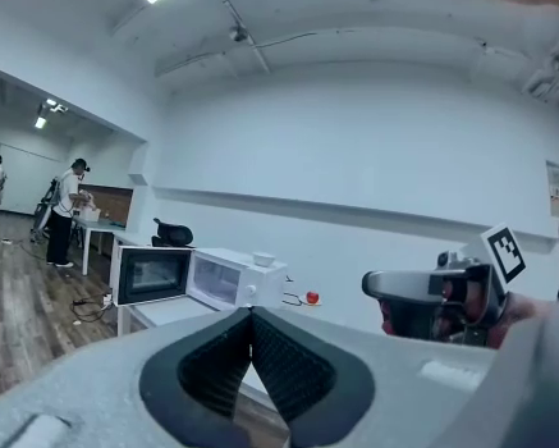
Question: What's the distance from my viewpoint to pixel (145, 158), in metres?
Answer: 2.320 m

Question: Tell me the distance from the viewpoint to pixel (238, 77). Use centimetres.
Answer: 211.8 cm

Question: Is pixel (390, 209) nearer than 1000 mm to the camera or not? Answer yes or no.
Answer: No

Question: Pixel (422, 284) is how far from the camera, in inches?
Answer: 6.3 in

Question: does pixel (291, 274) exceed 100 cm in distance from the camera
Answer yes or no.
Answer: Yes

